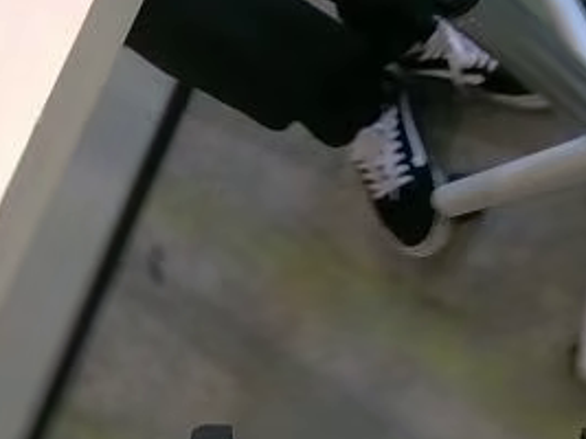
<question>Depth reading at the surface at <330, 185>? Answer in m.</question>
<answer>Approx. 1.29m</answer>
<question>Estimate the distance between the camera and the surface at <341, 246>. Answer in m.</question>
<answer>Approx. 1.24m</answer>
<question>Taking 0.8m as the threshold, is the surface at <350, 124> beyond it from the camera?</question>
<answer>Yes</answer>
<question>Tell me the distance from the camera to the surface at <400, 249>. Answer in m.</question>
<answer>Approx. 1.17m</answer>
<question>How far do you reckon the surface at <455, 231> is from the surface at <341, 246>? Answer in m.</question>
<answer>Approx. 0.19m</answer>
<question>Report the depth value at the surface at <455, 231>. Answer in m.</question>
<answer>Approx. 1.11m</answer>
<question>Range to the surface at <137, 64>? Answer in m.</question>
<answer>Approx. 1.53m</answer>
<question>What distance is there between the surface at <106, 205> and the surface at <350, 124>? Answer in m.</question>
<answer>Approx. 0.63m</answer>
